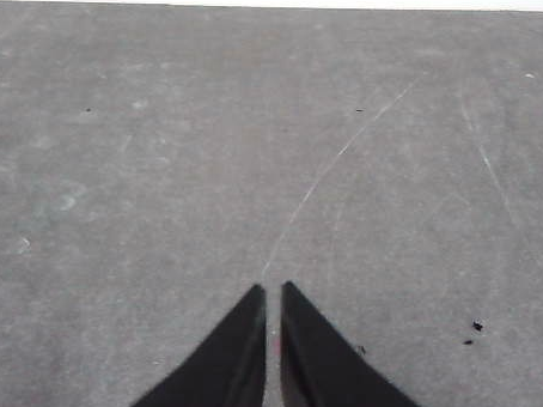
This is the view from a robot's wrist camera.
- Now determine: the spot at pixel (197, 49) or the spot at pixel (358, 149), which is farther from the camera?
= spot at pixel (197, 49)
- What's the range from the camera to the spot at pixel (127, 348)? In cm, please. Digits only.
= 25.7
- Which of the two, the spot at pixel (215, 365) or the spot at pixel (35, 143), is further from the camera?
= spot at pixel (35, 143)
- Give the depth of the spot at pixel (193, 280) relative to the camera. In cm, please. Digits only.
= 29.4
